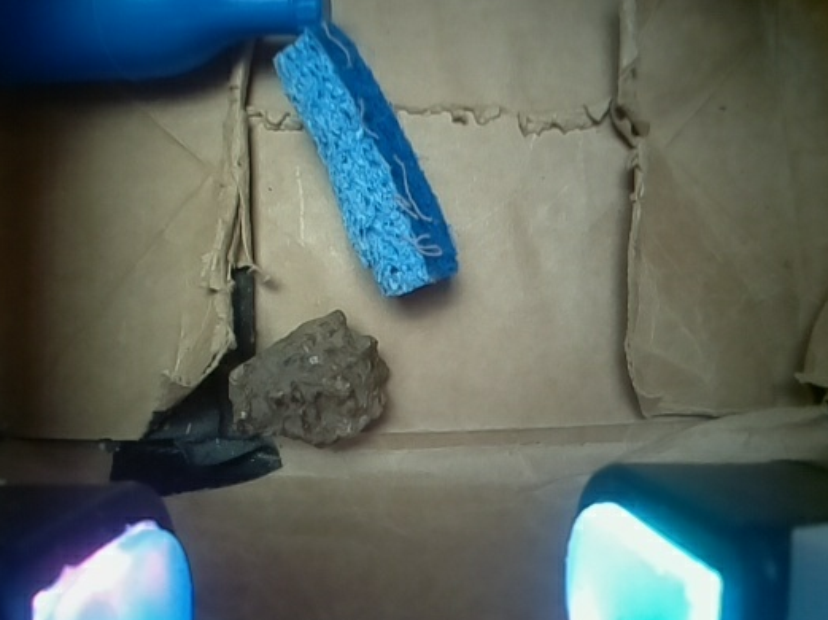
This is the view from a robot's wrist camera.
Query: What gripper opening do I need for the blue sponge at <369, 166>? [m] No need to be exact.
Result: Approximately 0.02 m
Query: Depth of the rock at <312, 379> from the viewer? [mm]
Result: Approximately 127 mm
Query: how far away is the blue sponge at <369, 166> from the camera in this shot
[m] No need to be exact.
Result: Approximately 0.12 m
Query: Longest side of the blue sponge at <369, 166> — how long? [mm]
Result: Approximately 69 mm
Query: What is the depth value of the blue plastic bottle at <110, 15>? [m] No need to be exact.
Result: Approximately 0.13 m
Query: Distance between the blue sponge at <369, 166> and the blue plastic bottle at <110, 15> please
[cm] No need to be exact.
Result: Approximately 8 cm
